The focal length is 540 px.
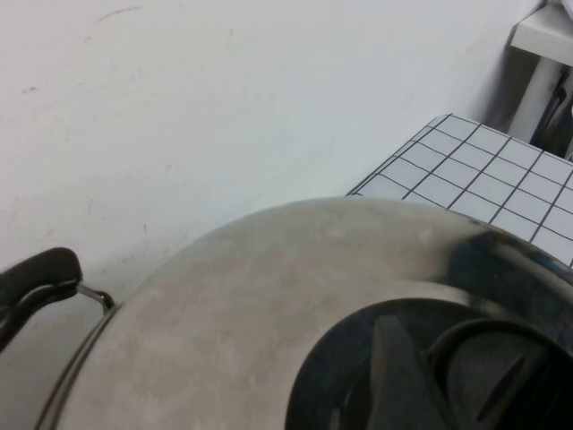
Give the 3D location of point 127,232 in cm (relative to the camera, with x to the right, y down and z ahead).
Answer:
(-8.0, 0.5, 27.9)

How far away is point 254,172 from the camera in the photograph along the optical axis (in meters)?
0.36

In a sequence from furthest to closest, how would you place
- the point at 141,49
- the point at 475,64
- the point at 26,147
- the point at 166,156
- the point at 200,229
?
the point at 475,64
the point at 200,229
the point at 166,156
the point at 141,49
the point at 26,147

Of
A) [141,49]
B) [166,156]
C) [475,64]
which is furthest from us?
[475,64]

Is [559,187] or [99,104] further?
[559,187]

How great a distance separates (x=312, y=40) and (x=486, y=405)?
31.2 centimetres

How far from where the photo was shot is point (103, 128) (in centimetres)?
23.9

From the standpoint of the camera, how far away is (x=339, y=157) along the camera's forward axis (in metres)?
0.47

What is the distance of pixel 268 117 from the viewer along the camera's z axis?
0.35 meters

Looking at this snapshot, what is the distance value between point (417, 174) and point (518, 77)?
1.686 feet

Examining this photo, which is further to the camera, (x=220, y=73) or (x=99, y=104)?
(x=220, y=73)

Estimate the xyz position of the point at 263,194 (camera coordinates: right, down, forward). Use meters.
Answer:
(-0.014, -0.020, 0.386)

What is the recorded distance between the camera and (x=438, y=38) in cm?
55.2

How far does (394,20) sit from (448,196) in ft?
0.62

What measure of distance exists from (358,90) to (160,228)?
0.23 meters

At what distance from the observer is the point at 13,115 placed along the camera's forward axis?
0.20 metres

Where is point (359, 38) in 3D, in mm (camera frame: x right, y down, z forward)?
(58, -139, 409)

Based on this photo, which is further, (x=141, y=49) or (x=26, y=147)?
(x=141, y=49)

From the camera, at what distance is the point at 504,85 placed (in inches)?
35.62

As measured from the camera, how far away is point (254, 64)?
0.31 m

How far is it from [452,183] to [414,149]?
6.6 cm

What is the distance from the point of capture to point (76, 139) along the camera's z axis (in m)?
0.23

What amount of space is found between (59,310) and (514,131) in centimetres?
88.0
